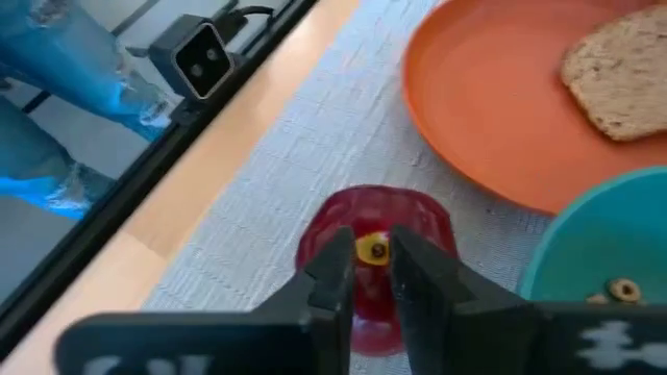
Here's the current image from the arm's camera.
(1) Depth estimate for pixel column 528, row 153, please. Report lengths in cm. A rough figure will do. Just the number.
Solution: 21
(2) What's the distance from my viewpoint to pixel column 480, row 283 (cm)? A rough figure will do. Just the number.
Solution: 7
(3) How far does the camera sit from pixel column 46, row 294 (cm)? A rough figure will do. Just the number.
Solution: 21
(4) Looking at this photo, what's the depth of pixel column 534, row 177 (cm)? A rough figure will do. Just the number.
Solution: 20
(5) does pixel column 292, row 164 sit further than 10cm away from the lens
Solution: yes
